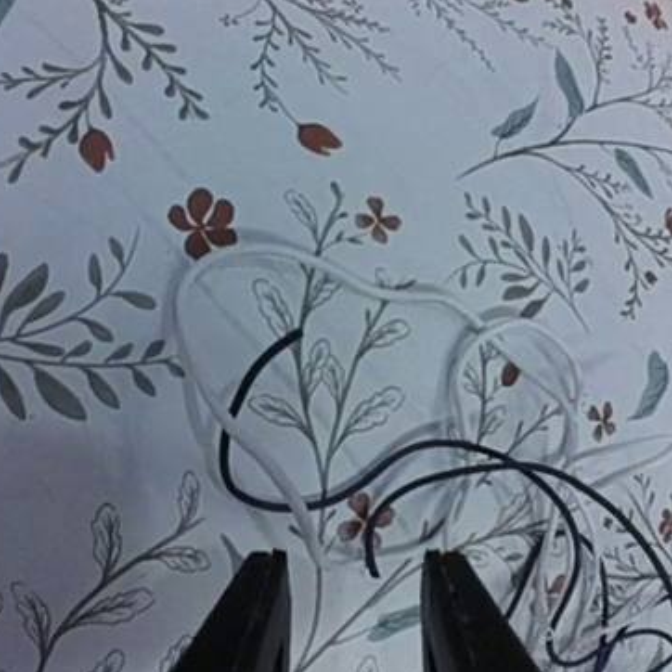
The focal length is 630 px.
### How far is the floral cloth @ (82, 60) displaced sideways from the gripper fingers?
A) left: 67mm
B) right: 67mm
A

### Tell me the along-axis distance from the gripper's tips to the floral cloth @ (82, 60).
A) 18mm
B) 85mm
C) 31mm
D) 51mm
B

### How much up-down offset separates the floral cloth @ (82, 60) from the TCP's approach line in the tool frame?
A) down: 70mm
B) up: 70mm
B

